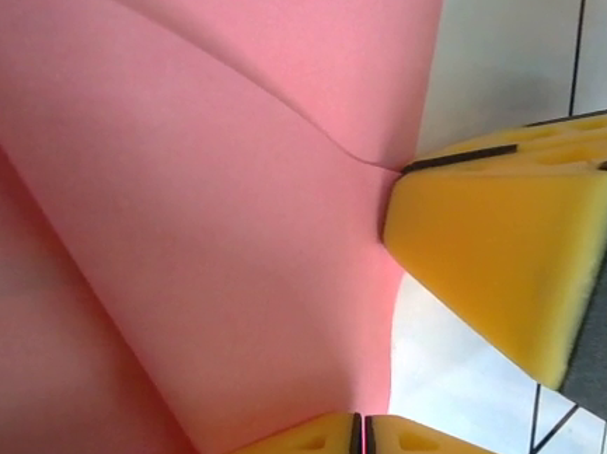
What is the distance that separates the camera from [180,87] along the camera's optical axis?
71 mm

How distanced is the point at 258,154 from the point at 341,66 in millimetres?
22

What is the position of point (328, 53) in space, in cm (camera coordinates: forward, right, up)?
(8.7, 0.4, 2.7)

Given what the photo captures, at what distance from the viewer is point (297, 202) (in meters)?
0.09

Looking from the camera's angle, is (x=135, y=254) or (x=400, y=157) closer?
(x=135, y=254)

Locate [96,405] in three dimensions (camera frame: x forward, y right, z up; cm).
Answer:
(7.0, -2.5, -2.2)

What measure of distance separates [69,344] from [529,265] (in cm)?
6.1

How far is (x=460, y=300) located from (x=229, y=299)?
0.04m

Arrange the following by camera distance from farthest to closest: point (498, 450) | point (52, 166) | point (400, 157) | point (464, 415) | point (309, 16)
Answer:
point (498, 450) → point (464, 415) → point (400, 157) → point (309, 16) → point (52, 166)

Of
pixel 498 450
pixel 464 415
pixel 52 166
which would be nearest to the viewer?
pixel 52 166

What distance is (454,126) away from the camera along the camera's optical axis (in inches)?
4.62

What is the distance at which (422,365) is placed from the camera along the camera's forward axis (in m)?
0.12

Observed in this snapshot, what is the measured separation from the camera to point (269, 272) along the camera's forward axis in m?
0.09

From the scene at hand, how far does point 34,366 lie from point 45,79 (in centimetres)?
3.1

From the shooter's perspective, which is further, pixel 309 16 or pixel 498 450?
pixel 498 450

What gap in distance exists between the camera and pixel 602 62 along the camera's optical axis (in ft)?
0.58

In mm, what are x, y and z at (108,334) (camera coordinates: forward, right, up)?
(70, -24, -13)

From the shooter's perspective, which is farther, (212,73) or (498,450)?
(498,450)

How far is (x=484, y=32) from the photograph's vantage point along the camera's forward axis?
0.12 m

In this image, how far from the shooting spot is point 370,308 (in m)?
0.10

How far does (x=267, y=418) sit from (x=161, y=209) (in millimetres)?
38

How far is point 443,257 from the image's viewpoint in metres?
0.09

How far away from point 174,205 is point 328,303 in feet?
0.11
